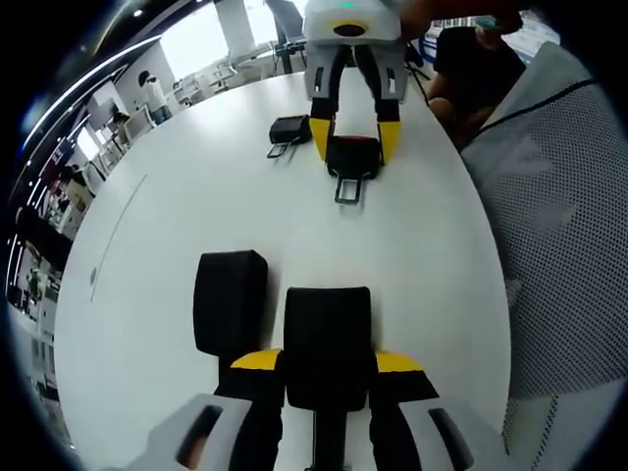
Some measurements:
- How far is point (165, 287) from where the picture was taken? Give it in mm.
= 165
- Point (471, 264) is how far from the camera? Give it in mm.
= 141
- Camera distance of point (207, 296)? Give it in mm.
= 123
- Can you tell how much farther the camera is from point (181, 147) than from point (464, 336)? Give it in mm.
= 189
- quick q: point (439, 154) under 150 mm from the cam?
= Nope.
- what is distance of point (487, 287) to the camera
Give it in mm.
= 130
- Measure the straight-line distance from point (181, 147) to point (471, 264). Give it in mm.
= 491
- Estimate how far point (207, 296) lies from point (439, 154) in the physical scene. Give it in mm.
= 273
